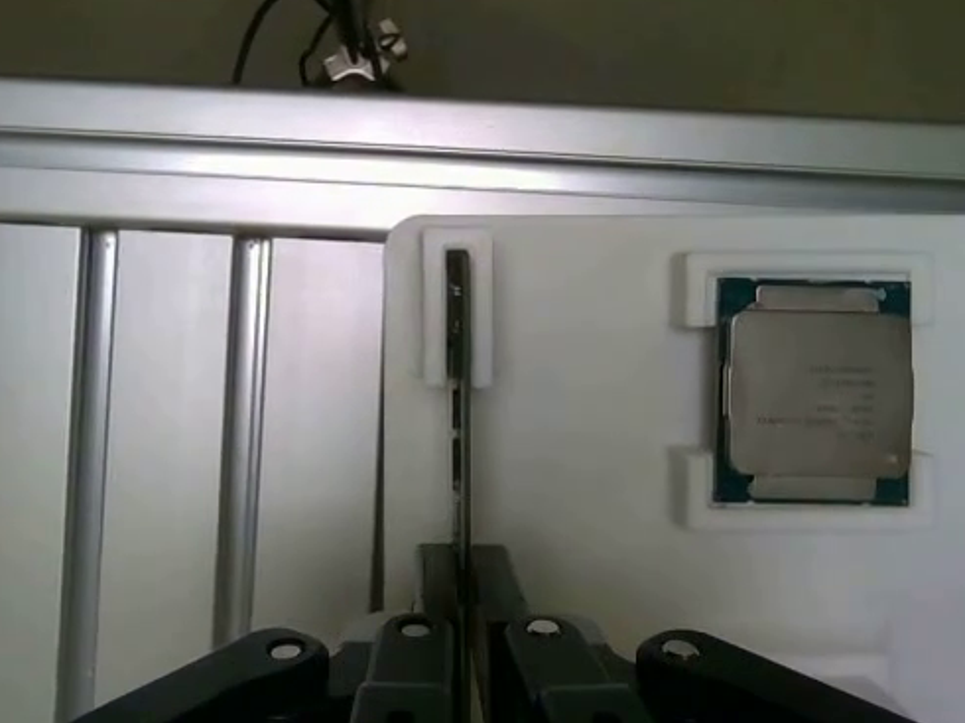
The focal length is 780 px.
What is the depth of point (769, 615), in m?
0.187
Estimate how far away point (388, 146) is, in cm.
20.1
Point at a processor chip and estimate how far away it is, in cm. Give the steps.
Position in the image: (816, 387)
Endpoints: (812, 501), (817, 283)
Size in the image = sqrt((817 - 812)**2 + (501 - 283)**2) = 218 px
Actual size ~ 5.1 cm
Depth = focal length * actual size / size in the image = 780 * 5.1 / 218 = 18.2 cm
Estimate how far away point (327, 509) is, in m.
0.198
